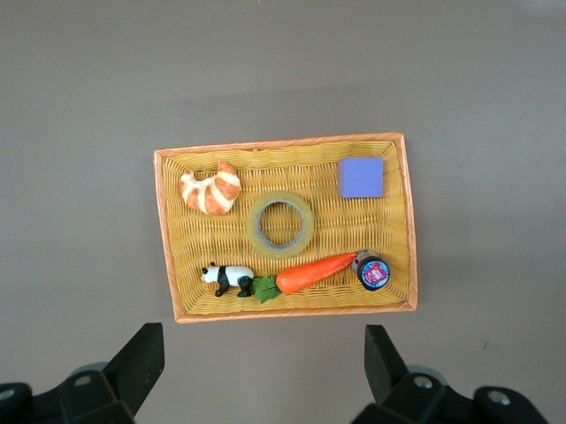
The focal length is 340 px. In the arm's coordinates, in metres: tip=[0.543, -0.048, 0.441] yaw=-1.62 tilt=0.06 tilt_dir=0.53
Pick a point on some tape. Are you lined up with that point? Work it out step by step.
Tape: at (278, 252)
Where the gripper would land: (288, 241)
Offset right in the picture: about -0.016 m
Offset up in the picture: about -0.013 m
Picture right, in the arm's axes = (cos(yaw), sin(yaw)) = (cos(-1.62), sin(-1.62)) = (-0.049, -0.999)
Picture up, in the arm's axes = (-sin(yaw), cos(yaw)) = (0.999, -0.049)
Move = offset right * picture right + offset up * picture up = -0.016 * (-0.049, -0.999) + (-0.013) * (0.999, -0.049) = (-0.012, 0.017) m
Target = tip + move = (0.543, -0.048) + (-0.012, 0.017) = (0.531, -0.031) m
Length of the move = sqrt((-0.012)^2 + 0.017^2) = 0.021 m
Lined up (within 0.02 m)? 0.021 >= 0.02, so no
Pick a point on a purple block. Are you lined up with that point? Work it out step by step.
Purple block: at (360, 174)
Where the gripper would land: (288, 241)
Offset right in the picture: about 0.115 m
Offset up in the picture: about 0.109 m
Picture right, in the arm's axes = (cos(yaw), sin(yaw)) = (cos(-1.62), sin(-1.62)) = (-0.049, -0.999)
Picture up, in the arm's axes = (-sin(yaw), cos(yaw)) = (0.999, -0.049)
Move = offset right * picture right + offset up * picture up = 0.115 * (-0.049, -0.999) + 0.109 * (0.999, -0.049) = (0.103, -0.120) m
Target = tip + move = (0.543, -0.048) + (0.103, -0.120) = (0.646, -0.168) m
Length of the move = sqrt(0.103^2 + (-0.120)^2) = 0.158 m
Lined up (within 0.02 m)? 0.158 >= 0.02, so no
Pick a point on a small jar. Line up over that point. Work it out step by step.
Small jar: at (370, 268)
Where the gripper would land: (288, 241)
Offset right in the picture: about 0.125 m
Offset up in the picture: about -0.035 m
Picture right, in the arm's axes = (cos(yaw), sin(yaw)) = (cos(-1.62), sin(-1.62)) = (-0.049, -0.999)
Picture up, in the arm's axes = (-sin(yaw), cos(yaw)) = (0.999, -0.049)
Move = offset right * picture right + offset up * picture up = 0.125 * (-0.049, -0.999) + (-0.035) * (0.999, -0.049) = (-0.041, -0.123) m
Target = tip + move = (0.543, -0.048) + (-0.041, -0.123) = (0.502, -0.171) m
Length of the move = sqrt((-0.041)^2 + (-0.123)^2) = 0.130 m
Lined up to begin with (within 0.02 m)? 0.130 >= 0.02, so no
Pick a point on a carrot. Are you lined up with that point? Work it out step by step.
Carrot: at (299, 277)
Where the gripper would land: (288, 241)
Offset right in the picture: about 0.018 m
Offset up in the picture: about -0.059 m
Picture right, in the arm's axes = (cos(yaw), sin(yaw)) = (cos(-1.62), sin(-1.62)) = (-0.049, -0.999)
Picture up, in the arm's axes = (-sin(yaw), cos(yaw)) = (0.999, -0.049)
Move = offset right * picture right + offset up * picture up = 0.018 * (-0.049, -0.999) + (-0.059) * (0.999, -0.049) = (-0.060, -0.015) m
Target = tip + move = (0.543, -0.048) + (-0.060, -0.015) = (0.483, -0.063) m
Length of the move = sqrt((-0.060)^2 + (-0.015)^2) = 0.062 m
Lined up (within 0.02 m)? 0.062 >= 0.02, so no
